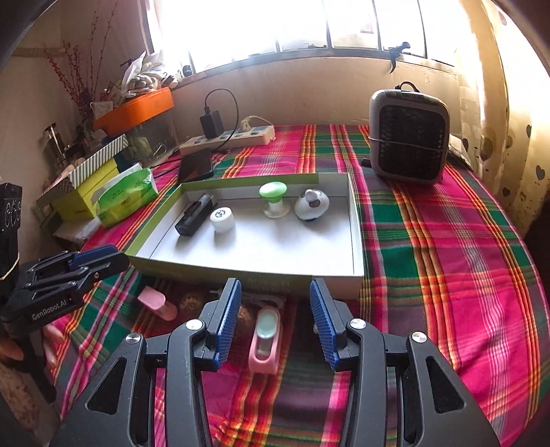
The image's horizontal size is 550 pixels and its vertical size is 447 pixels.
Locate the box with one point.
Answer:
[241,275]

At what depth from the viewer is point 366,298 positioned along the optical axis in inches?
6.19

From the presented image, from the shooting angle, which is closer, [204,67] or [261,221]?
[261,221]

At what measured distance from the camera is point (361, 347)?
64mm

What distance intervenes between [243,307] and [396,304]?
125mm

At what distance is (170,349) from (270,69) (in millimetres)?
630

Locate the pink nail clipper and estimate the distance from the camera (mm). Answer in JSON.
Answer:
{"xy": [265, 344], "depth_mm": 129}

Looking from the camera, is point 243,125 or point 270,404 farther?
point 243,125

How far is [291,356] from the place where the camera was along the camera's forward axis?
137mm

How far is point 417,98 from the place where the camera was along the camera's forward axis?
0.181m

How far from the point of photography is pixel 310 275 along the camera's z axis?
0.476 feet

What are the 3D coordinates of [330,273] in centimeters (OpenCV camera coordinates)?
(5.1, 3.8, 18.3)

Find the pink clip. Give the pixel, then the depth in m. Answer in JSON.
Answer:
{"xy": [155, 301], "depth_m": 0.163}

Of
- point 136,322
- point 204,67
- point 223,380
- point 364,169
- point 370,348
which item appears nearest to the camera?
point 370,348

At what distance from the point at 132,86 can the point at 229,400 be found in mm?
692

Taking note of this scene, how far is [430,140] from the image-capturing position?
0.202 meters

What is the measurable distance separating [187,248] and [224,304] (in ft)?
0.546

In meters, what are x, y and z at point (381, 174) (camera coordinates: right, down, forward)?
(0.157, -0.082, 0.271)

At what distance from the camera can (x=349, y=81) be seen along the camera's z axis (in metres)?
0.432

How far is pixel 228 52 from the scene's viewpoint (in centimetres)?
45.0
